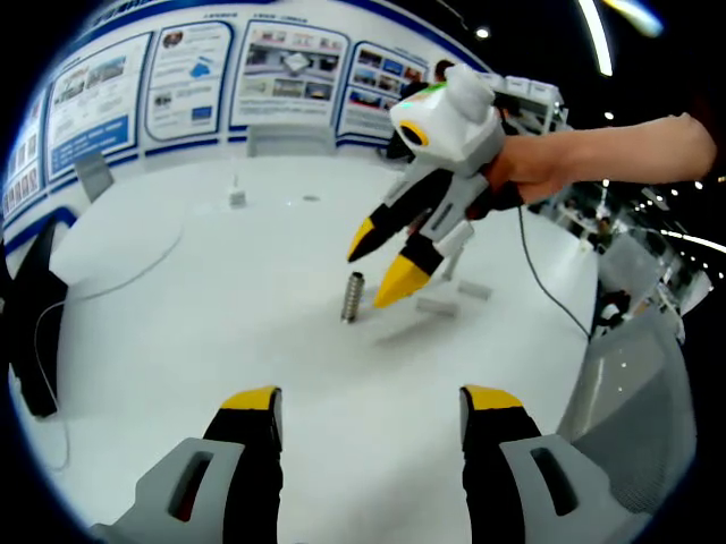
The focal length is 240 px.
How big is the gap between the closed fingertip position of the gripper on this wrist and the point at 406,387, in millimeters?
95

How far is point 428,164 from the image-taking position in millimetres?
199

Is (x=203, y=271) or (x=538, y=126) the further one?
(x=538, y=126)

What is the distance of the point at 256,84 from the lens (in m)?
1.322

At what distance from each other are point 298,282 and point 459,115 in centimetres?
24.1

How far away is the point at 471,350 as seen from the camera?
0.798 ft

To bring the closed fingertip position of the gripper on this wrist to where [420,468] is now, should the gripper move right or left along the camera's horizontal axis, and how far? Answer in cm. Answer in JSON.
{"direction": "right", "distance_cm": 3.6}

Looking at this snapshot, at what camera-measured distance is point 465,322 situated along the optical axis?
28.2 cm

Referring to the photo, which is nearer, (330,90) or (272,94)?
(272,94)

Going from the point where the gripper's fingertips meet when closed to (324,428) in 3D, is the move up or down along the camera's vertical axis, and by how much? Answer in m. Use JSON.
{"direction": "down", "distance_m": 0.055}

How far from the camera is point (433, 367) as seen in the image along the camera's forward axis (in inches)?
8.59

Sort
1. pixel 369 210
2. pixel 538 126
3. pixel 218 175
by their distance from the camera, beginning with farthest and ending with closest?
pixel 538 126 → pixel 218 175 → pixel 369 210

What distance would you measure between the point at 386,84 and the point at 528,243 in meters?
2.270

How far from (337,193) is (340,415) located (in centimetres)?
52.5

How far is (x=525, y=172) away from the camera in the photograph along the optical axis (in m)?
0.157

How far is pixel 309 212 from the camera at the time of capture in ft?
1.473

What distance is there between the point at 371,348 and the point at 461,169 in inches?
6.95

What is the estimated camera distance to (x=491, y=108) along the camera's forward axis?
0.432 feet

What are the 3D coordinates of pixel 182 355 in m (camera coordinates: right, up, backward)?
(-0.170, -0.071, -0.164)

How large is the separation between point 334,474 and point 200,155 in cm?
221.7

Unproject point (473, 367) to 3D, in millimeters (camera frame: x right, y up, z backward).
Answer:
(113, -95, -225)

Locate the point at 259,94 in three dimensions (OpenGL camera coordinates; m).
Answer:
(-0.881, 1.498, -1.397)

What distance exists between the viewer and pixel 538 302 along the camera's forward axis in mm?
359

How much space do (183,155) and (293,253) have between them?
6.512ft

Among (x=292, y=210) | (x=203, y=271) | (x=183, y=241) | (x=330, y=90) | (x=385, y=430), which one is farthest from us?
(x=330, y=90)

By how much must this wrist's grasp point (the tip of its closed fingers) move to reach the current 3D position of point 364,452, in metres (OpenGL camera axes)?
(-0.005, -0.070, -0.027)
